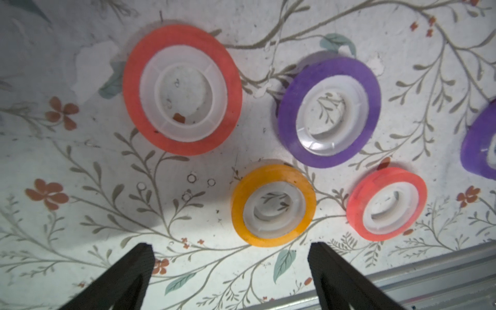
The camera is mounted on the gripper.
The span of the yellow tape from edge to edge is 2 in.
The yellow tape appears at a camera distance of 4 in.
